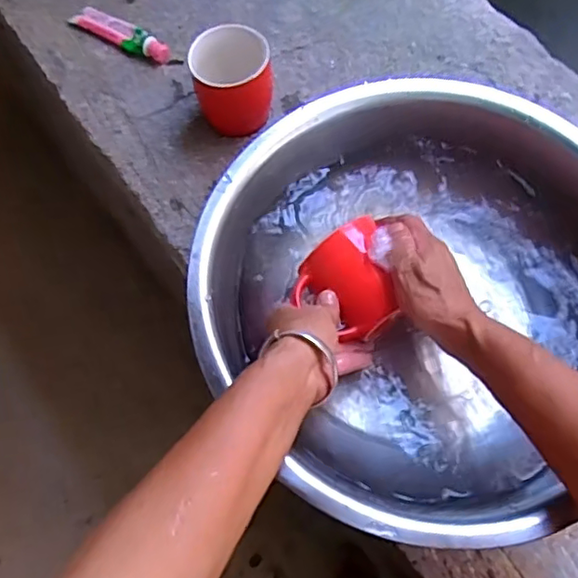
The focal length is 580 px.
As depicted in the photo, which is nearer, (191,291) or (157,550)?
(157,550)

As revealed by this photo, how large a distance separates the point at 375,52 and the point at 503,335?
40.4 cm

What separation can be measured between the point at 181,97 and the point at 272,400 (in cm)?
41.8

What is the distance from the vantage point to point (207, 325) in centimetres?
42.7

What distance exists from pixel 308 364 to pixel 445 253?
15.4 cm

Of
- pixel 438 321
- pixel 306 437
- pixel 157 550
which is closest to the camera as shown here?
pixel 157 550

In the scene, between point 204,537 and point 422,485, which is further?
point 422,485

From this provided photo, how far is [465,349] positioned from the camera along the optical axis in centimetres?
41.3

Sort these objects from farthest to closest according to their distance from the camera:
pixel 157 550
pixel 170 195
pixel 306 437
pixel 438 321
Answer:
pixel 170 195 → pixel 306 437 → pixel 438 321 → pixel 157 550

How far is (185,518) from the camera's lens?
0.296m

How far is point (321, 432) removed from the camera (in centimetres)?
48.4

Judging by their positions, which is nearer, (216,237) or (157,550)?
(157,550)

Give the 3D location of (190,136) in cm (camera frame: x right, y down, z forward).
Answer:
(-10.7, -16.5, 63.1)

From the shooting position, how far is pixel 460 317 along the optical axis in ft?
1.358

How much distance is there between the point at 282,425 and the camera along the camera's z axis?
0.366m

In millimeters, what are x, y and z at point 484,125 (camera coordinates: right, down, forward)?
(172, -143, 513)

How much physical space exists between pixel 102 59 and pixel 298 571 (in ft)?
3.190

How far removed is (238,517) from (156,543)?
0.058 meters

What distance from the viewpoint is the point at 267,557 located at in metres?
1.138

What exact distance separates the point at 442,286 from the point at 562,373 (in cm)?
10.4

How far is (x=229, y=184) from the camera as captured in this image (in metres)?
0.466

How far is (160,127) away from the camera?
638 mm

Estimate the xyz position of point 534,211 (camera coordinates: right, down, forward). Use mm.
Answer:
(213, -67, 505)
